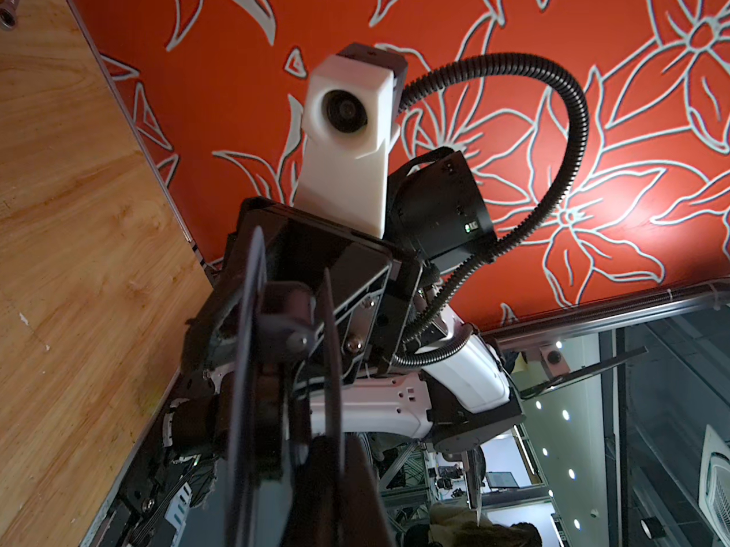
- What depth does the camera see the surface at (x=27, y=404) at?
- I'd say 33.1 cm.
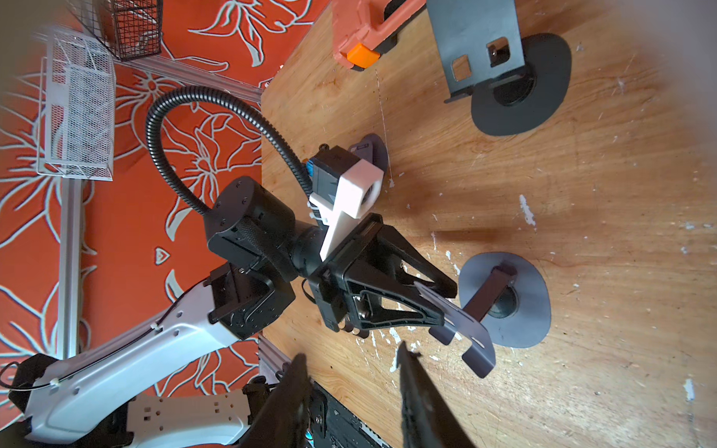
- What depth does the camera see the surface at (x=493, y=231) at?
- I'd say 26.2 cm.
